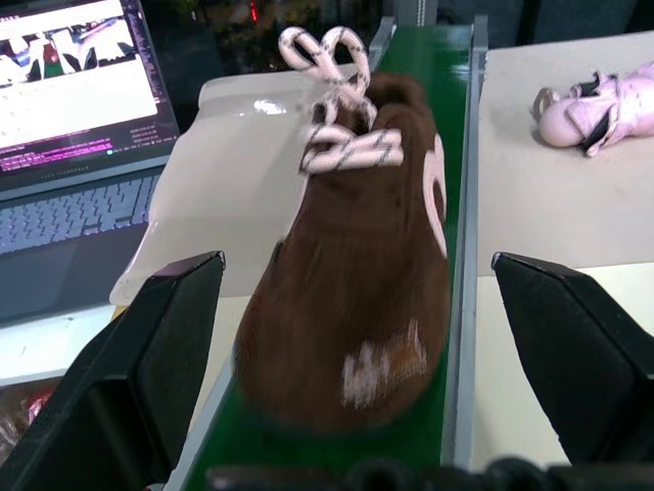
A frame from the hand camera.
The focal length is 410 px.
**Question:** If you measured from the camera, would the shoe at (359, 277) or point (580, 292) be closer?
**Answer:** It looks like point (580, 292) is nearer.

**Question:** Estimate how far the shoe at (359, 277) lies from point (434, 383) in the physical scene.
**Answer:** Best guess: 4.2 cm.

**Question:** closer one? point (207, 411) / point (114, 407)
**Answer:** Going with point (114, 407).

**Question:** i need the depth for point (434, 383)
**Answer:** The camera is 12.9 cm from point (434, 383).

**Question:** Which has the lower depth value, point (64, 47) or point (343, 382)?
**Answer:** Point (343, 382) is closer.

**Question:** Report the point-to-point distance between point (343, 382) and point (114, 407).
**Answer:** Approximately 6.7 cm.

